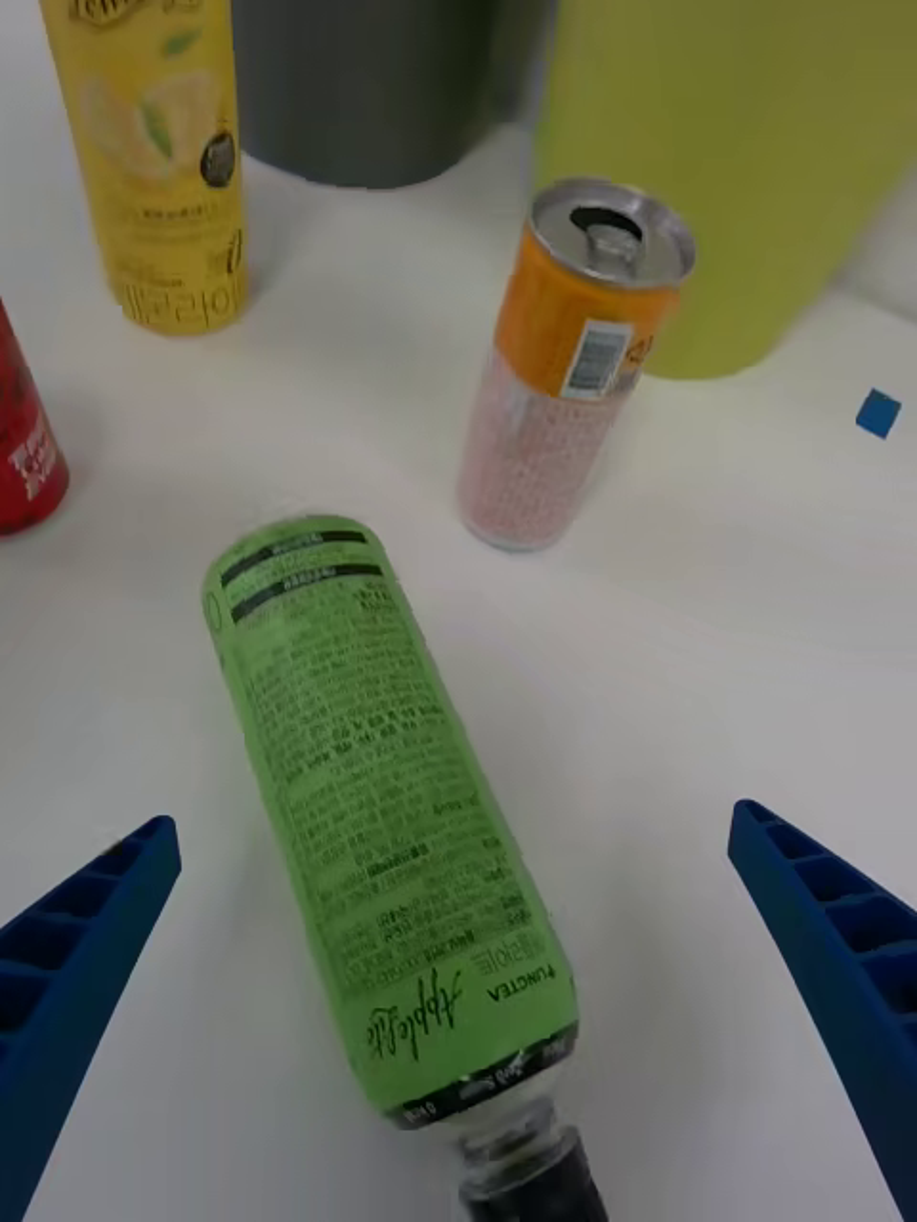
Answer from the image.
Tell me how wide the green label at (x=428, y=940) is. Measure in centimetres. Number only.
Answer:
5.7
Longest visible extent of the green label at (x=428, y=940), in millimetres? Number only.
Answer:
161
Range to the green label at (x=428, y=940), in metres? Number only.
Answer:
0.178
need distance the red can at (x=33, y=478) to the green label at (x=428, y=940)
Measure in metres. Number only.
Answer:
0.210
